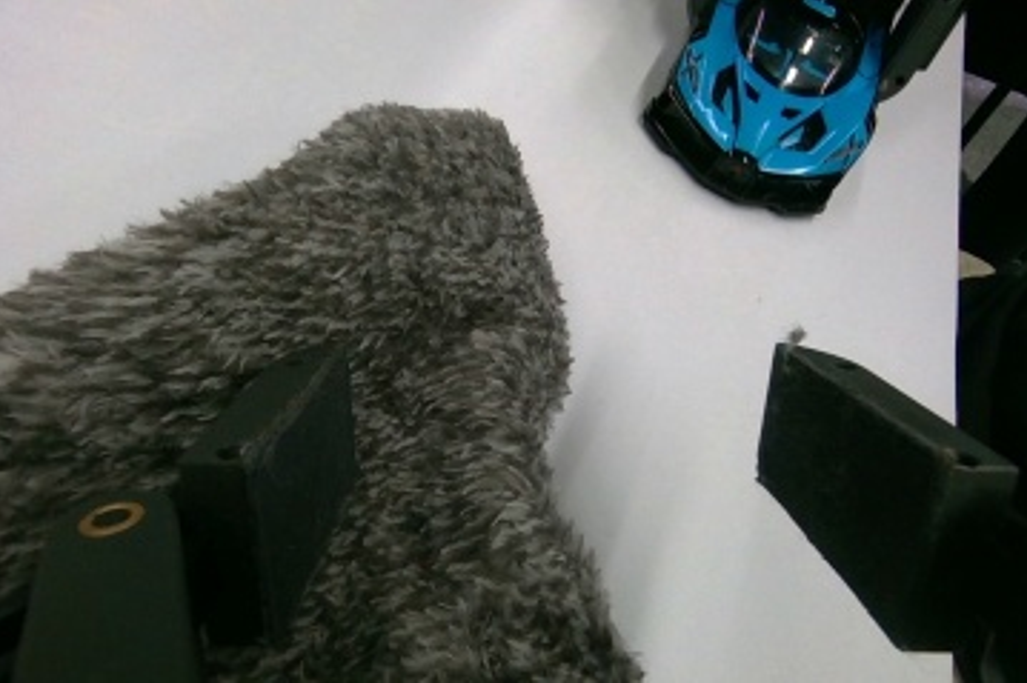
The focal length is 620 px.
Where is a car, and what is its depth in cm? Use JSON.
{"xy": [759, 115], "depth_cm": 19.2}
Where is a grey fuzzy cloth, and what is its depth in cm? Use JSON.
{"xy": [370, 250], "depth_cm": 10.3}
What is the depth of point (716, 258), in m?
0.189
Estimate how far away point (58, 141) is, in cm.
15.8
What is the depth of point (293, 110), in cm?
18.0
